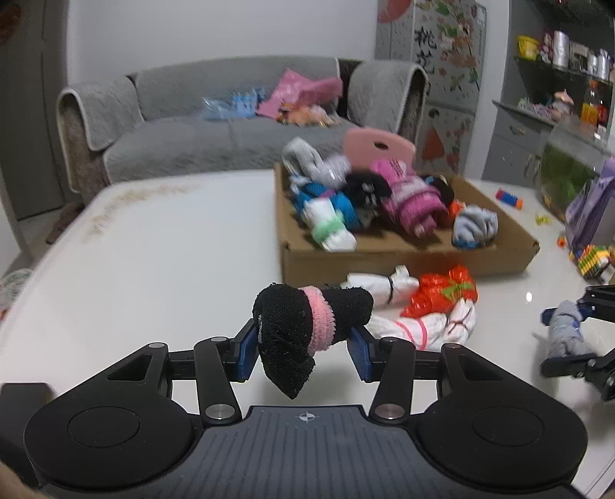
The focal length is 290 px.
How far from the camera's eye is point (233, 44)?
1274mm

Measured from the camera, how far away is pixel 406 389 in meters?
0.070

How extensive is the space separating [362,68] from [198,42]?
3.132ft

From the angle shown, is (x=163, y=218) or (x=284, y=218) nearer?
(x=284, y=218)

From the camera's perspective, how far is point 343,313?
5.32 inches

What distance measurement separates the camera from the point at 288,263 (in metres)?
0.248

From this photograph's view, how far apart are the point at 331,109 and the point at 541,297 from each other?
139.5 centimetres

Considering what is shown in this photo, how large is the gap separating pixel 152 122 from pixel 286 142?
0.865 meters

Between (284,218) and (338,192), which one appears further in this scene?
(338,192)

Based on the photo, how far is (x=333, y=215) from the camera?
0.305 metres

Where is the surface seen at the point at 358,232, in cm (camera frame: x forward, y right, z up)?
(34.8, 6.3, 3.5)

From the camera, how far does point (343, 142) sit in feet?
3.546

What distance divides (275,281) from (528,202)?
2.114 feet

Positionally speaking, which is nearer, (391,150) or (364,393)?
(364,393)

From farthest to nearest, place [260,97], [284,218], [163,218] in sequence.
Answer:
1. [260,97]
2. [163,218]
3. [284,218]

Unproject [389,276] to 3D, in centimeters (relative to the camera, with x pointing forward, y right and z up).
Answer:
(26.2, 7.7, -1.4)

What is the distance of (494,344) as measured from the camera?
22.3 cm

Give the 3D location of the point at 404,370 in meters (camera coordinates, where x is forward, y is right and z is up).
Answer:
(0.081, 0.030, -0.034)

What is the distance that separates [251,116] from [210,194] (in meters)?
1.043

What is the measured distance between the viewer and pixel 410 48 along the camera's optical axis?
1.050 m

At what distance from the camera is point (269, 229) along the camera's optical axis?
1.176 feet

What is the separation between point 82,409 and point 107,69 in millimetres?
2011

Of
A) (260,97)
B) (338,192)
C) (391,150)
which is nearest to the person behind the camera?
(338,192)
